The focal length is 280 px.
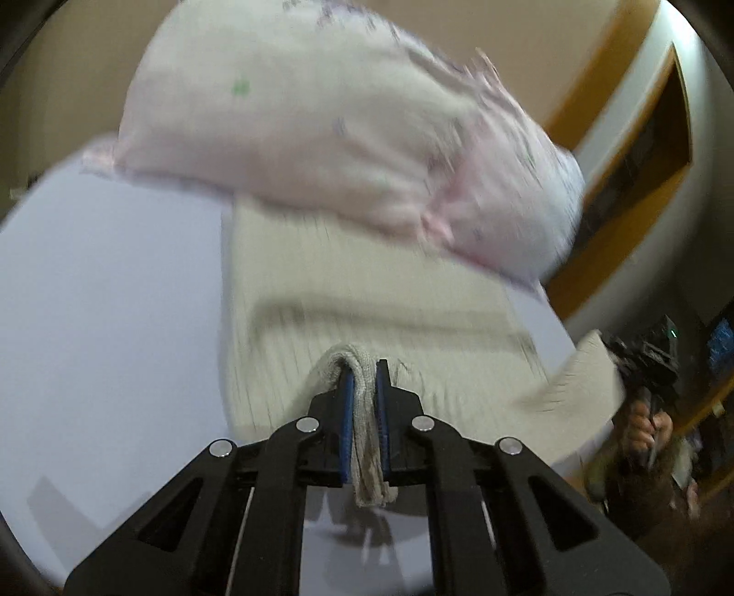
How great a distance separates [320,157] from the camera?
0.332 metres

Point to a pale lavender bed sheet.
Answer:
(101, 294)

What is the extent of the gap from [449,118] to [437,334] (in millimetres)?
342

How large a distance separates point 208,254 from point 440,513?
0.291m

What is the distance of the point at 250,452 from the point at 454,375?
289 millimetres

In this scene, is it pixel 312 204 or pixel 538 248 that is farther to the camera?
pixel 538 248

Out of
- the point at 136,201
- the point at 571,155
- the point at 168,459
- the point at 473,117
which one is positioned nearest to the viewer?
the point at 168,459

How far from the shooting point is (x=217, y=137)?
26.8 centimetres

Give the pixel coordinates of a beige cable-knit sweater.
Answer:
(367,294)

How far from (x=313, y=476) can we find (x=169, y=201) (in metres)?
0.357

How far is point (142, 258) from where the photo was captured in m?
0.209

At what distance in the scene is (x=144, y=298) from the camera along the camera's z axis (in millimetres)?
189

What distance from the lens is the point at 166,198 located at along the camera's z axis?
0.907 ft

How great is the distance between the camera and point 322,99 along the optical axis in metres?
0.285

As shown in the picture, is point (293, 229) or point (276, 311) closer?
point (276, 311)

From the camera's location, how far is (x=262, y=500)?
0.048 meters

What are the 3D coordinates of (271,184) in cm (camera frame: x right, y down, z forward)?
(-12.4, -15.1, 33.6)

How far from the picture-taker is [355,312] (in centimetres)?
30.9

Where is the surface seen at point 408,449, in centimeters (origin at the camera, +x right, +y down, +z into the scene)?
(1.2, 4.2, 7.0)
